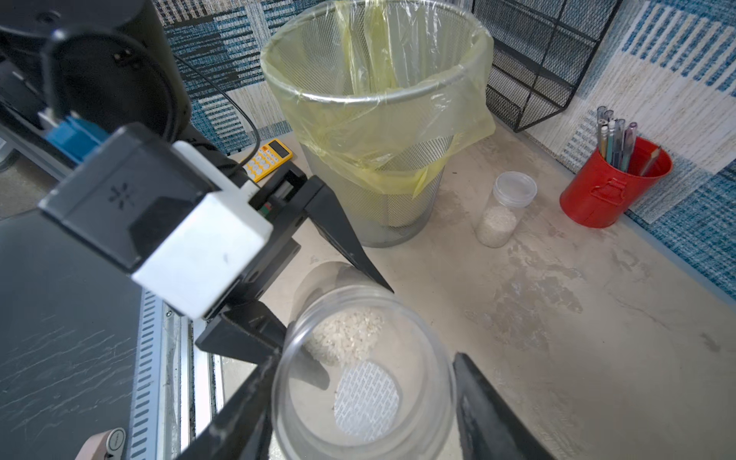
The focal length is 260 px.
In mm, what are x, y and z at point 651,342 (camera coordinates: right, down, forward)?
(397, 147, 356)

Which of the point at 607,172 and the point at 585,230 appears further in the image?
the point at 585,230

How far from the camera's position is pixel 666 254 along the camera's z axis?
1.391 ft

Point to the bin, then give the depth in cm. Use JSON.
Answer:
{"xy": [397, 200], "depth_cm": 36.5}

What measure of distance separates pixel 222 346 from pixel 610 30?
0.665m

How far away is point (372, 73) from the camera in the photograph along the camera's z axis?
17.14 inches

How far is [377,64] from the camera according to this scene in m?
0.427

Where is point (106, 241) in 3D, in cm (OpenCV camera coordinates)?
(-6.6, 0.3, 6.6)

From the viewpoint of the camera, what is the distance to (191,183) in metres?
0.072

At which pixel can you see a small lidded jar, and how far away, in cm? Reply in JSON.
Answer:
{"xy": [503, 207], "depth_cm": 38.5}

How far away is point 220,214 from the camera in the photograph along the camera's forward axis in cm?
7.4

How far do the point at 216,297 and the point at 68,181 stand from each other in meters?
0.043

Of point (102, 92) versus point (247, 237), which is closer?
point (247, 237)

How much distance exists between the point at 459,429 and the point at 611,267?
0.495 metres

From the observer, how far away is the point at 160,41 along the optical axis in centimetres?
11.4

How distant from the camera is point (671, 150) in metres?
0.406

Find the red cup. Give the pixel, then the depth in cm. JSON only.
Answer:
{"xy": [610, 194], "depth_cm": 40.3}

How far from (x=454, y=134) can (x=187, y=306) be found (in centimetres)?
27.9

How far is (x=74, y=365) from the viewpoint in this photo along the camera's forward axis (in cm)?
41.0

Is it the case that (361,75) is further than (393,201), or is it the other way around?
(361,75)
